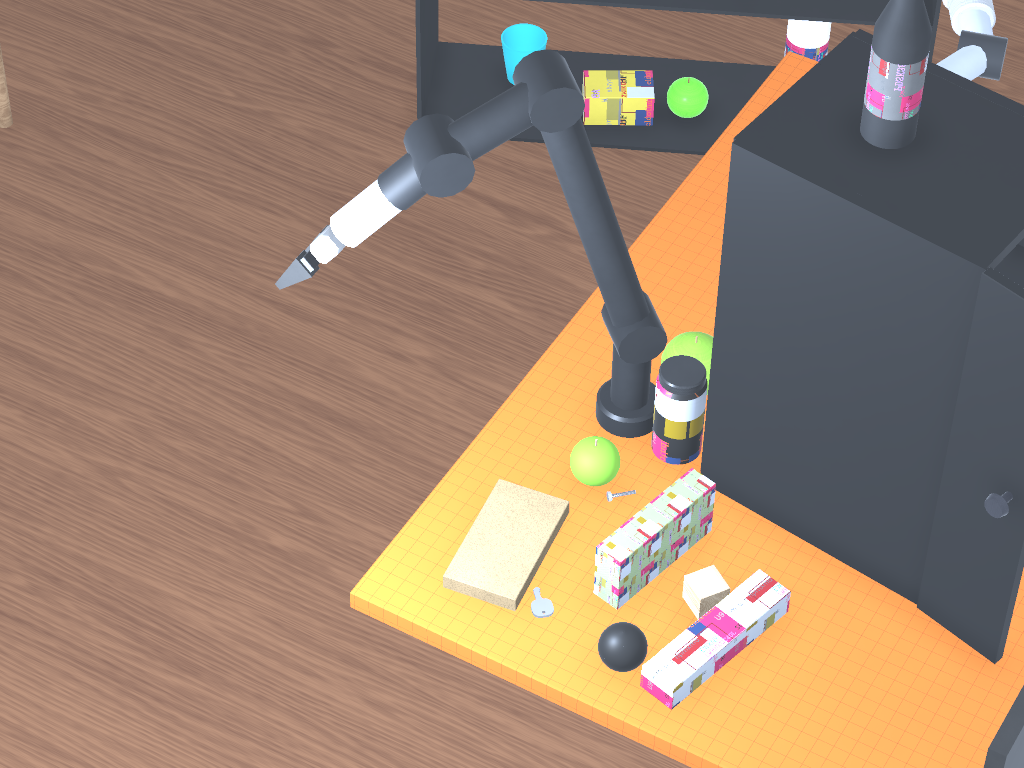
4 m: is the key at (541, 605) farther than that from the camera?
no
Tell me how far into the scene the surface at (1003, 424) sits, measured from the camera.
2.78 m
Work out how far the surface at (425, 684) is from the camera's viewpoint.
3.87 m
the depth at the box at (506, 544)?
3.10 m
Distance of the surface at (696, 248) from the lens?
3.50 m
